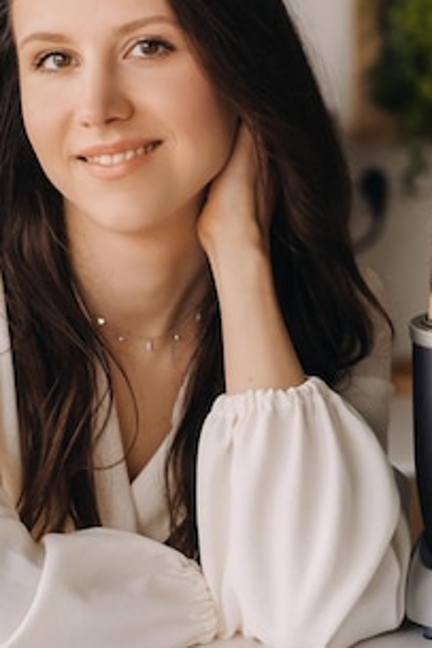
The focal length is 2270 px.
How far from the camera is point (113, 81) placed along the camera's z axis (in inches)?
72.3

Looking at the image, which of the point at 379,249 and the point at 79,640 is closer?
the point at 79,640

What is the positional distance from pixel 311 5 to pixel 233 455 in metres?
2.02

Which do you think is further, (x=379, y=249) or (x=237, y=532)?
(x=379, y=249)

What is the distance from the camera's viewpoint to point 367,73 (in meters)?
3.80

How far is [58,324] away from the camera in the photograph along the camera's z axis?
6.36ft

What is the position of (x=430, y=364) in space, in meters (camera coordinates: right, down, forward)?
(0.17, 0.03, 1.81)

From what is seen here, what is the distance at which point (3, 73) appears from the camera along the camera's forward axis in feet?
6.58

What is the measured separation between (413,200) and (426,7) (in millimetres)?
336

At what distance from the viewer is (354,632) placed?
1798 millimetres

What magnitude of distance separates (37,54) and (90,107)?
0.09 meters

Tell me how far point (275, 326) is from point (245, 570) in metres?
0.22

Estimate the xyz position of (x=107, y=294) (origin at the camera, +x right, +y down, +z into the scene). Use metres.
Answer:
(-0.10, -0.03, 1.99)

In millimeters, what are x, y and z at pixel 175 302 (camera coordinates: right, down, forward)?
(-36, -19, 2027)

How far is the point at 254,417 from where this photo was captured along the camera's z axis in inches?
73.8

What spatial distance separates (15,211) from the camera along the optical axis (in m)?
1.97

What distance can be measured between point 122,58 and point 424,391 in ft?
1.20

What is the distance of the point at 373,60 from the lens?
3.80 m

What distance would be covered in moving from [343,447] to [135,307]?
0.80 feet

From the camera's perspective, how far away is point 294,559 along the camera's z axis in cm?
183

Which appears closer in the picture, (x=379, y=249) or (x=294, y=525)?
(x=294, y=525)
